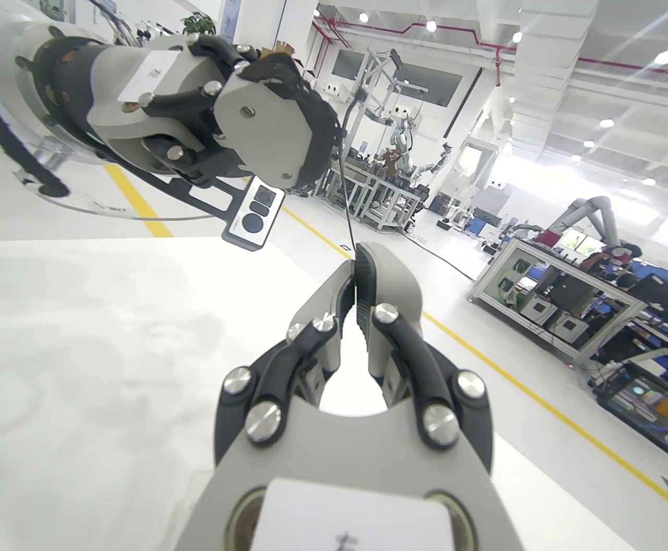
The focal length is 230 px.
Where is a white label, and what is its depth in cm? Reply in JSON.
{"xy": [302, 515], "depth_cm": 4.3}
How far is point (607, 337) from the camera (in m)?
2.298
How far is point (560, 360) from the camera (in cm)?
245.3
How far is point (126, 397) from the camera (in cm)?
20.8
